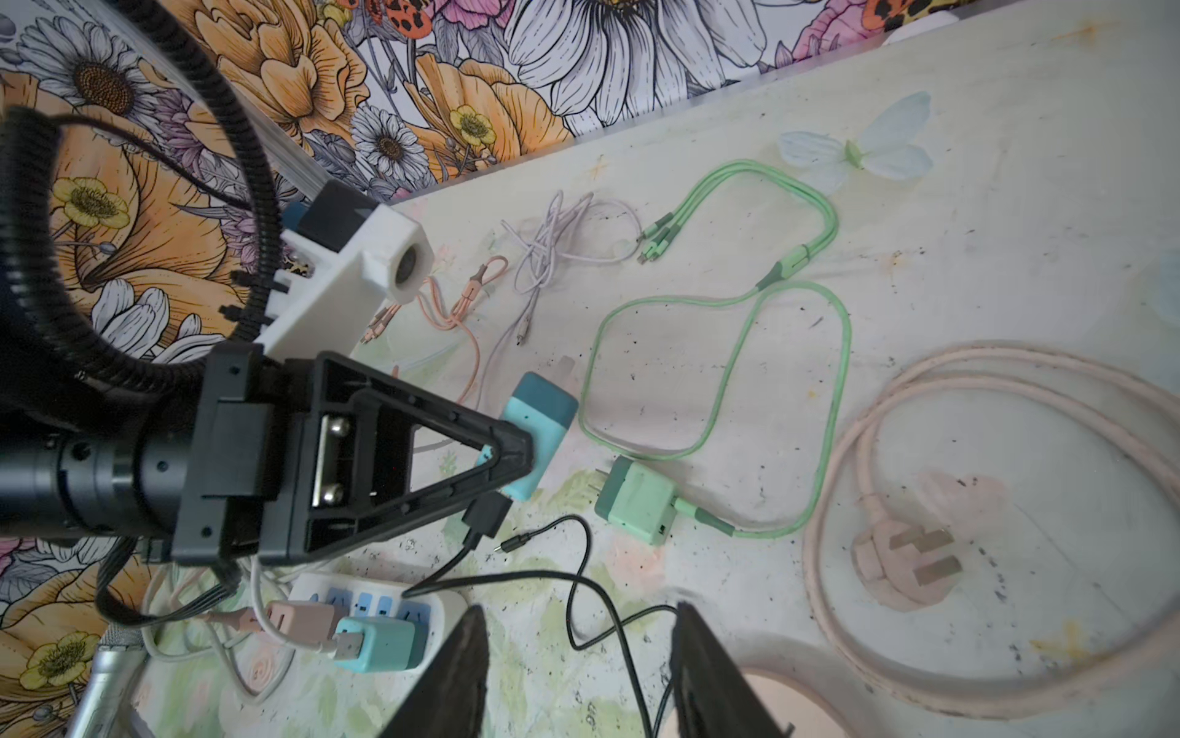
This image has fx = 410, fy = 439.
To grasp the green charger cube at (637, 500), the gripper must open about 48 millimetres.
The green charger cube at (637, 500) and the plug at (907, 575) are 136 millimetres apart.
